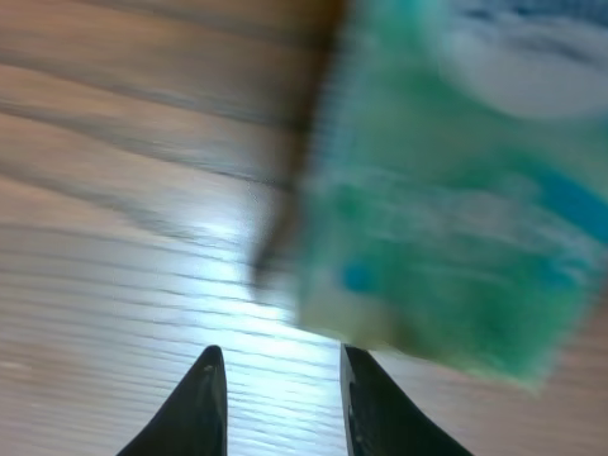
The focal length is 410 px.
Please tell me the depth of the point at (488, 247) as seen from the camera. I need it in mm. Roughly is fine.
86

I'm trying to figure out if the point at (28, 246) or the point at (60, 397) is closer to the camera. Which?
point at (28, 246)

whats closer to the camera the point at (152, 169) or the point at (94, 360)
point at (152, 169)

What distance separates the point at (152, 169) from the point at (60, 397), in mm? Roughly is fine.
90

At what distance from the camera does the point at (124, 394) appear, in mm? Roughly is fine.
129

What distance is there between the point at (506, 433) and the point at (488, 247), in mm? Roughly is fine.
69

